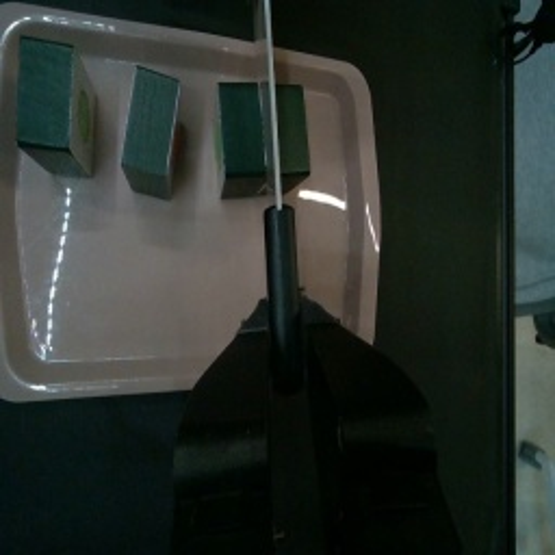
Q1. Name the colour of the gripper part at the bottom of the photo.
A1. Black

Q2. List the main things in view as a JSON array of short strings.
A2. ["tray", "box", "box", "box", "gripper"]

Q3. Please report the distance between the lens and point (63, 63). (Unit: cm) Roughly is fine. Write numbers in words.
A3. Thirteen centimetres.

Q4. Depth to point (183, 250), please. (Unit: cm) Roughly is fine. Write numbers in words.
A4. Eighteen centimetres.

Q5. I'd like to know which is nearer the camera: point (131, 226) or point (469, 462).
A5. Point (131, 226).

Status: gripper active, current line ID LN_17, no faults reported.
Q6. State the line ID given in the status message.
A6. LN_17

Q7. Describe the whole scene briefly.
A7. A wrist camera looks down at a pale pinkish tray on a dark surface, with three green boxes standing in a row near its far edge. A black gripper with a thin, light-coloured strip reaches in from the bottom, and the strip passes in front of the rightmost box.

Q8. What is the depth value of the pink tray located at (196, 304)? (Unit: cm) Roughly is fine. Write numbers in words.
A8. Eighteen centimetres.

